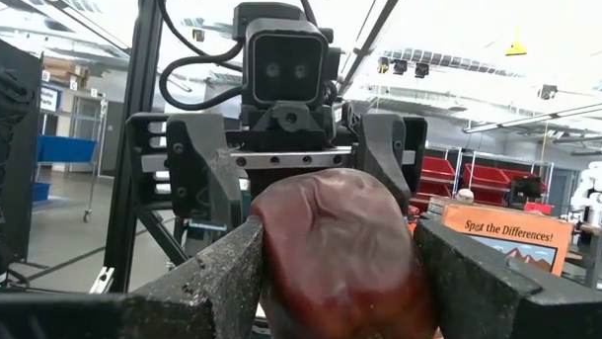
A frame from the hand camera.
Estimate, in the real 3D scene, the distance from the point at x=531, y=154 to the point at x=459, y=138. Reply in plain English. The point at x=459, y=138 lies at a distance from the point at x=531, y=154 of about 1.04 m.
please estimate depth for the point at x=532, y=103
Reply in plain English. The camera sees the point at x=532, y=103 at a depth of 4.48 m.
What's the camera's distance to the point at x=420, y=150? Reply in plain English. From the viewpoint of this photo, the point at x=420, y=150 is 0.22 m away.
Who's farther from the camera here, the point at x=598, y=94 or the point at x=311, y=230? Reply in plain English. Between the point at x=598, y=94 and the point at x=311, y=230, the object deeper in the scene is the point at x=598, y=94.
